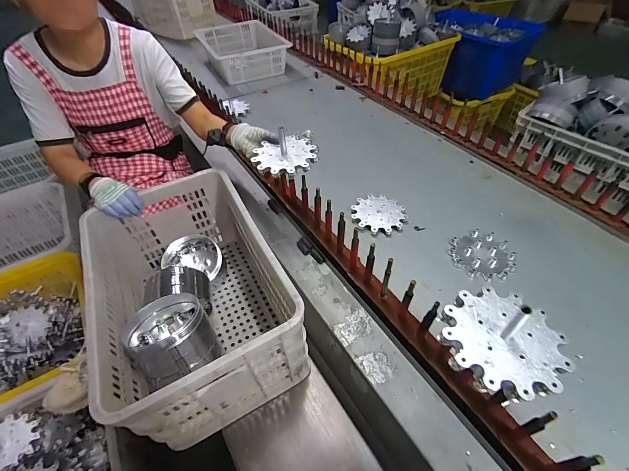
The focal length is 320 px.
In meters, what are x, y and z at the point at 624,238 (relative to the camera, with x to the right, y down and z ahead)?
(0.740, 0.007, 0.758)

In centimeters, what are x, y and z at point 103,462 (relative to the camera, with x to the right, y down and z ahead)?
(-62.5, 67.5, 94.3)

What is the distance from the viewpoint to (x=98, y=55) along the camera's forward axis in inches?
32.87

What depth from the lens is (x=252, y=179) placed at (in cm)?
97.5

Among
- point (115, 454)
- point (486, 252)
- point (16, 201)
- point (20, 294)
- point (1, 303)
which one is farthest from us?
point (16, 201)

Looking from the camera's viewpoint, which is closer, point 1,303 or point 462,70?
point 1,303

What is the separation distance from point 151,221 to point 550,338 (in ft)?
2.951

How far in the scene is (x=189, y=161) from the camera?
3.948 feet

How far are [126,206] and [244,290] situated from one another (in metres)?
0.368

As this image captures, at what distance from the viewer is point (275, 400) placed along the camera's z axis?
730 mm

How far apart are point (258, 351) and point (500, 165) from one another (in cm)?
88.7

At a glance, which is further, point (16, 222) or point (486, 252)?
point (16, 222)

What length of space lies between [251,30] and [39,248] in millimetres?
1790

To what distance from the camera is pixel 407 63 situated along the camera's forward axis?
1949mm

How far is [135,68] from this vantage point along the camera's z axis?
0.866 meters

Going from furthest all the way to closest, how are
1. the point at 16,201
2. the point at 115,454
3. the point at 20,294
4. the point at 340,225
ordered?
the point at 16,201, the point at 20,294, the point at 115,454, the point at 340,225

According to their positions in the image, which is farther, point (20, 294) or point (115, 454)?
point (20, 294)

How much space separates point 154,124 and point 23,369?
39.81 inches

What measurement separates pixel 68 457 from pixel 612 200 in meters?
1.928

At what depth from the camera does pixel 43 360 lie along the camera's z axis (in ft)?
3.866

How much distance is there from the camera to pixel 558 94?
1.203 metres

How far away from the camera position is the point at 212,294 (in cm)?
90.6

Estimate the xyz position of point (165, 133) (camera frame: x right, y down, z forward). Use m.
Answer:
(-0.495, -0.337, 1.054)
